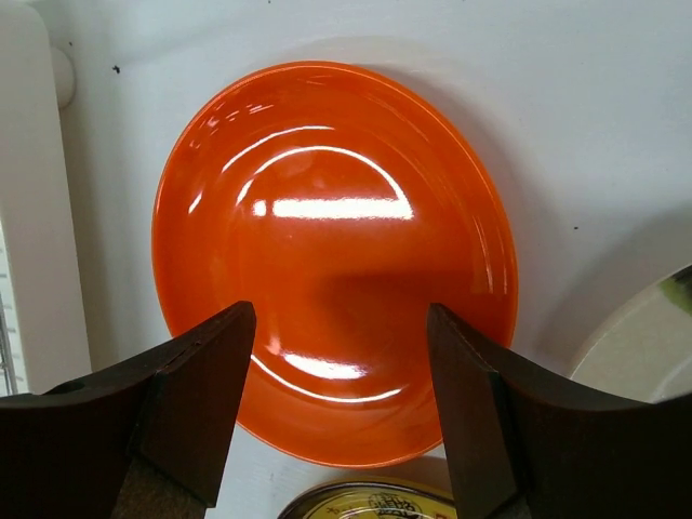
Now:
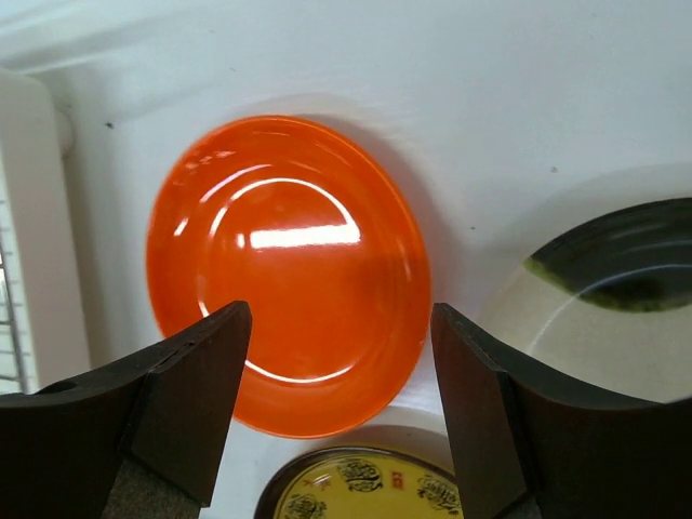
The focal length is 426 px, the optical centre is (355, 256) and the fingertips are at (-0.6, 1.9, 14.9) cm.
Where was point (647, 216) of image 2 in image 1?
out of view
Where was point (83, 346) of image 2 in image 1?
[84, 344]
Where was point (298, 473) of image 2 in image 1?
[322, 500]
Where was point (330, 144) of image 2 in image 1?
[390, 100]
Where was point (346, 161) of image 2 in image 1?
[411, 122]
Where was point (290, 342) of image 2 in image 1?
[323, 349]
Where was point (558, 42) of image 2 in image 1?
out of view
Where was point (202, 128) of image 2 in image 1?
[229, 75]
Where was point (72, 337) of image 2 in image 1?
[70, 333]
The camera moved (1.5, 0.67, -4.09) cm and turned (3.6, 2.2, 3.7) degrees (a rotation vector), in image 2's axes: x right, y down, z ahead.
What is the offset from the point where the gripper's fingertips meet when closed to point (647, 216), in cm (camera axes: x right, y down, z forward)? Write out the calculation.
In image 1: out of view, so can't triangulate
Depth ≈ 14.2 cm
Right of the camera ≈ 9.9 cm
Down from the camera ≈ -1.3 cm
From the fingertips = (right, down, depth) − fingertips = (9.9, -1.3, 14.2) − (-0.6, 1.9, 14.9) = (10.5, -3.2, -0.7) cm
Between the fingers? no
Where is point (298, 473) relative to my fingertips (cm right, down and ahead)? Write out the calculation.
In image 1: (322, 500)
Lens distortion: small
Without the rotation = (322, 500) rotated by (-3.6, -2.2, -3.7) degrees = (321, 540)
Shift in y = 540 − 473 = 67 px
Pixels from centre = 540 − 256 = 284 px
Depth = (focal length × move down − pixels from centre × move ahead) ÷ shift = (426 × 0.67 − 284 × (-4.09)) ÷ 67 = (285.42 − (-1161.56)) ÷ 67 = 1446.98 ÷ 67 = 21.6 cm
Right of the camera = (x − centre x) × depth ÷ focal length = (298 − 355) × 21.6 ÷ 426 = -2.9 cm
Down from the camera = (y − centre y) × depth ÷ focal length = (473 − 256) × 21.6 ÷ 426 = 11.0 cm
From the fingertips = (right, down, depth) − fingertips = (-2.9, 11.0, 21.6) − (-0.6, 1.9, 14.9) = (-2.3, 9.1, 6.7) cm
Between the fingers? no
